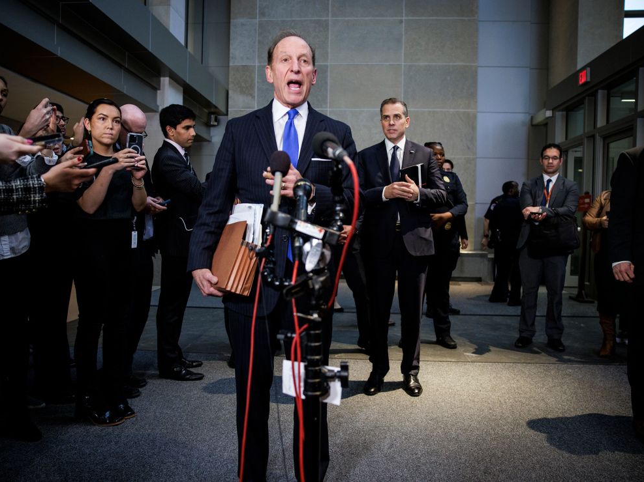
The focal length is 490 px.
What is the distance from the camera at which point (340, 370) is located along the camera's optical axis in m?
1.33

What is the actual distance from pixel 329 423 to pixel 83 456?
3.89 feet

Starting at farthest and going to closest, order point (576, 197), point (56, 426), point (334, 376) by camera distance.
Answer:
1. point (576, 197)
2. point (56, 426)
3. point (334, 376)

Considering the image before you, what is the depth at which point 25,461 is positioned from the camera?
2117mm

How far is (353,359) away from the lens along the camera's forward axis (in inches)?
152

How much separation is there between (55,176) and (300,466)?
1.16 meters

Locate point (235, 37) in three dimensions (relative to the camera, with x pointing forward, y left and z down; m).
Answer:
(9.15, 1.61, -3.81)

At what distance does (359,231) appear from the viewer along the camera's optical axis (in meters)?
3.61

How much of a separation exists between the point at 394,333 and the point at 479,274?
181 inches

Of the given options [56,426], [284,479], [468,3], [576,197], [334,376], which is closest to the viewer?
[334,376]

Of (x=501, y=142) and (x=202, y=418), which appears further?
(x=501, y=142)

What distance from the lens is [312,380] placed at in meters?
1.29

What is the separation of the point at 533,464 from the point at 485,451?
205mm

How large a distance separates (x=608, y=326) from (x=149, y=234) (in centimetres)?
359

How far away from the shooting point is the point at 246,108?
922 cm

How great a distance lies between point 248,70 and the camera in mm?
9184

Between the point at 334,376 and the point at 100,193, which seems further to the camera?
the point at 100,193

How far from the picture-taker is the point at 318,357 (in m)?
1.29

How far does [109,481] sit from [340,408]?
1.28 m

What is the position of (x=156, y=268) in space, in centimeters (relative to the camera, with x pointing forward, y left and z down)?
(753, 255, 43)

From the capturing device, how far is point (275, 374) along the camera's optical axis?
135 inches

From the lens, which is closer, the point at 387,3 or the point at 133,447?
the point at 133,447

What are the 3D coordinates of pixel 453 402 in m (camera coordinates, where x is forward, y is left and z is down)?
(2.95, -0.78, 0.96)
